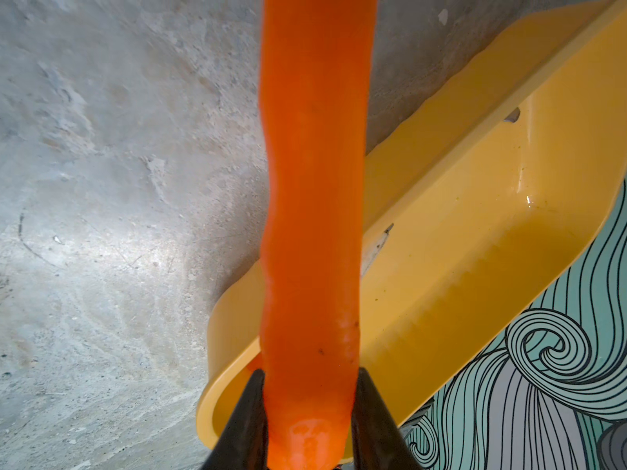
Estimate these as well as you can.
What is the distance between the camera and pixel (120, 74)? 0.111 m
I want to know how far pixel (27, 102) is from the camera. 0.102 m
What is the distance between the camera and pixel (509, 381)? 0.443 m
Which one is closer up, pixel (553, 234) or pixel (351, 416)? pixel (351, 416)
